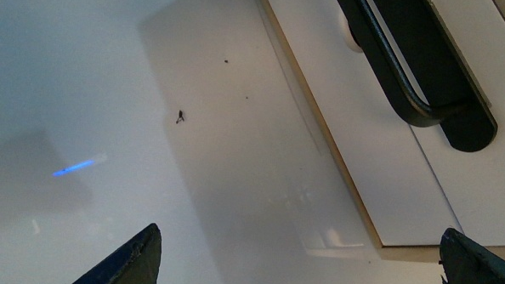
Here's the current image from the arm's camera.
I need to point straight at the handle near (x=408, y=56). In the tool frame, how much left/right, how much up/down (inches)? 2.4 in to the right; 1.2 in up.
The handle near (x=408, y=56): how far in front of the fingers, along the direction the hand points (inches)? 3.9 in forward.
